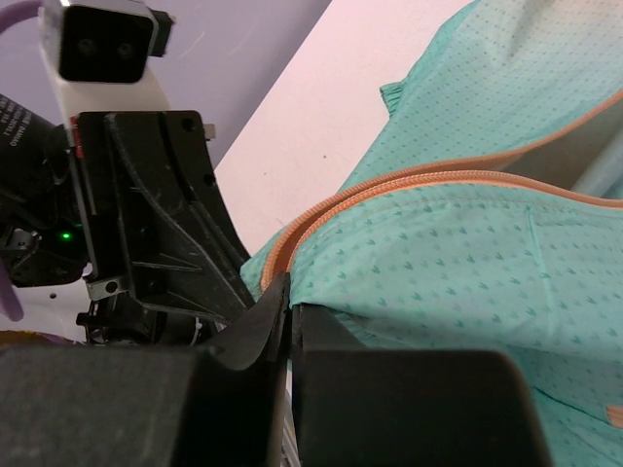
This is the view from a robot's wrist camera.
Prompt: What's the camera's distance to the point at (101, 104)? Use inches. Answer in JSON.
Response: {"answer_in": 7.8}

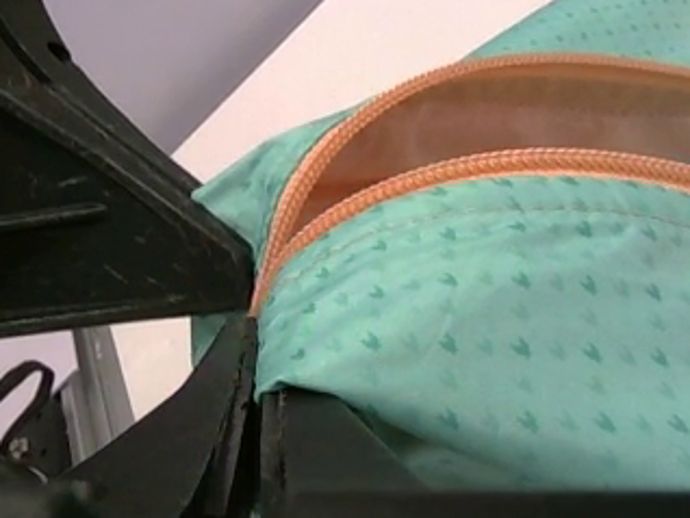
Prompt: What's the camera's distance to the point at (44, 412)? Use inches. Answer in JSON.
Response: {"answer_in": 24.3}

